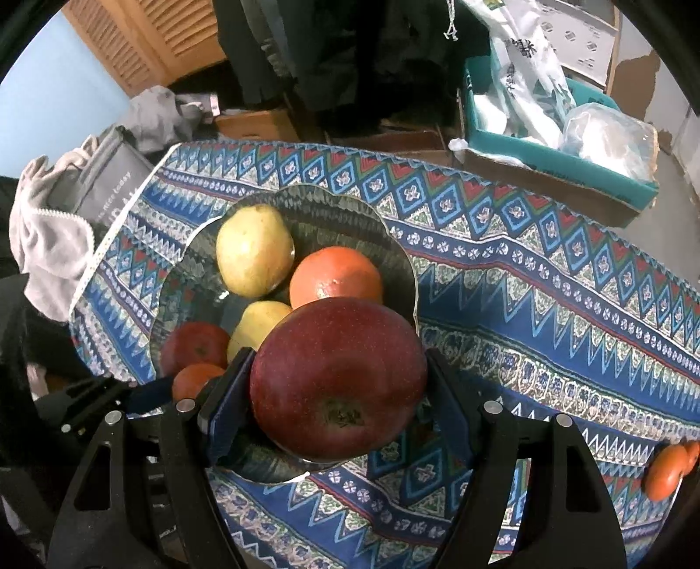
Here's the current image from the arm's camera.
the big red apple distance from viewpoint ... 8 centimeters.
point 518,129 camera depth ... 30 centimeters.
